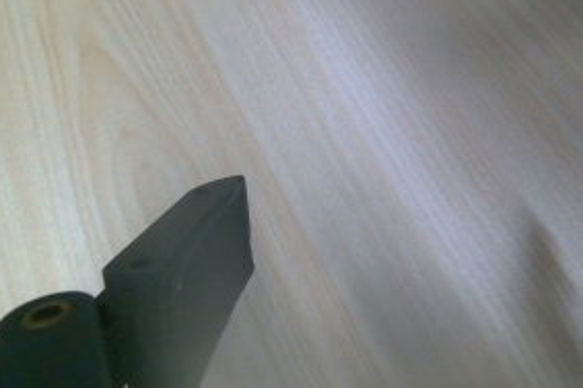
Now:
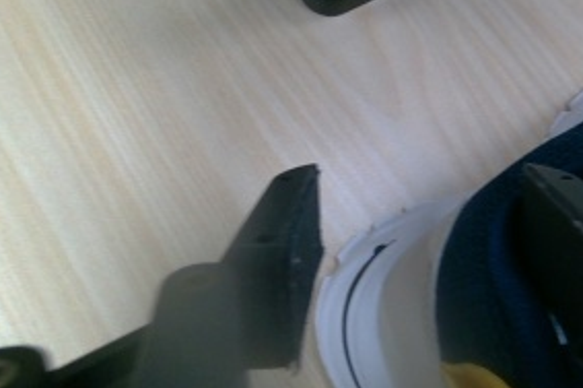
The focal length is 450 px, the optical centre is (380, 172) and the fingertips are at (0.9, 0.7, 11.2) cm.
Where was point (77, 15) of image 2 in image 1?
[354, 31]
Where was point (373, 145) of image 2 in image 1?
out of view
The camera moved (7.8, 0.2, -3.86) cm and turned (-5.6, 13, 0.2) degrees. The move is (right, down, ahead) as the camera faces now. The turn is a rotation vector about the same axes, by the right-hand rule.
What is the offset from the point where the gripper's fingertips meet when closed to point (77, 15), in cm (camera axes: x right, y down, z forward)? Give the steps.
Same point in image 1: (354, 31)
Lens distortion: small
With the camera's turn undone = (354, 31) rotated by (5.6, -13, -0.2) degrees = (245, -26)
Disparity in x = 245 - 77 = 168 px
Pixels from centre = 245 - 380 = -135 px
Depth = (focal length · move right - pixels from centre · move ahead) / disparity = (450 · 7.8 - (-135) · (-3.86)) / 168 = (3510 - 521.1) / 168 = 2988.9 / 168 = 17.8 cm
Right of the camera = (x - centre x) · depth / focal length = (77 - 380) · 17.8 / 450 = -12.0 cm
Down from the camera = (y - centre y) · depth / focal length = (15 - 172) · 17.8 / 450 = -6.2 cm
Offset = (right, down, depth) - fingertips = (-12.0, -6.2, 17.8) - (0.9, 0.7, 11.2) = (-12.9, -6.9, 6.6) cm
Between the fingers? no
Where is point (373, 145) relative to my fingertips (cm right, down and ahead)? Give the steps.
Same point in image 1: out of view, so can't triangulate
Depth ≈ 18.3 cm
Right of the camera = (x - centre x) · depth / focal length = (373 - 380) · 18.3 / 450 = -0.3 cm
Down from the camera = (y - centre y) · depth / focal length = (145 - 172) · 18.3 / 450 = -1.1 cm
Offset = (right, down, depth) - fingertips = (-0.3, -1.1, 18.3) - (0.9, 0.7, 11.2) = (-1.2, -1.8, 7.1) cm
Between the fingers? no
